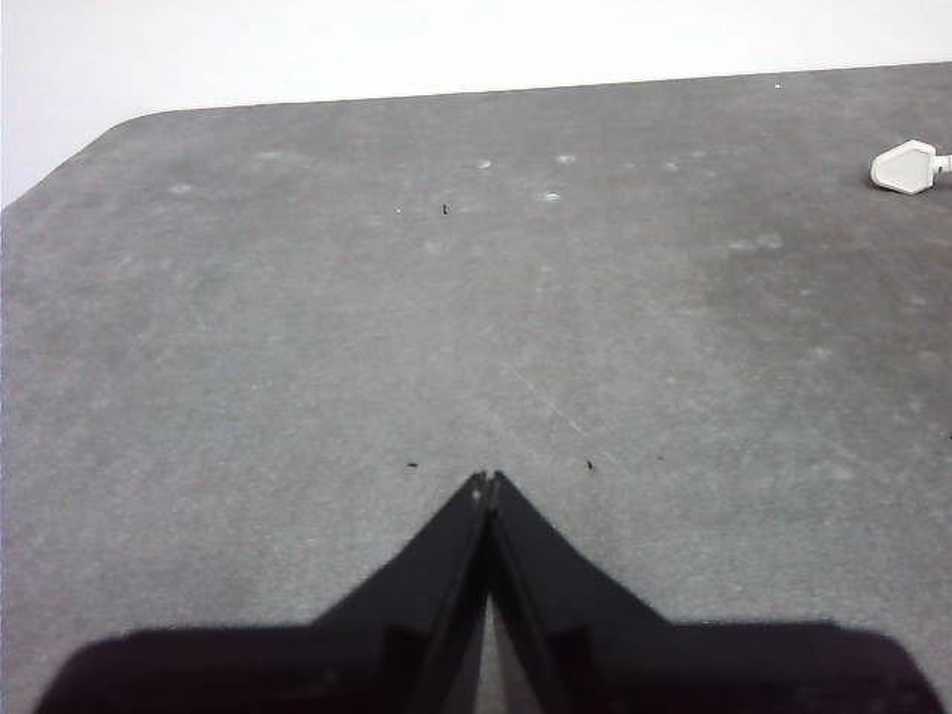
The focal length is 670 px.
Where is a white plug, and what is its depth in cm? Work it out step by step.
Position in the image: (908, 164)
Edge pixels: (909, 140), (909, 195)
Size in the image = 195 - 140 = 55 px
Real size ~ 3.5 cm
Depth = focal length * real size / size in the image = 670 * 3.5 / 55 = 42.6 cm
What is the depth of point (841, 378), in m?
0.300
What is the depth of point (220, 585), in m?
0.233
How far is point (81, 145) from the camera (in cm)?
72.8
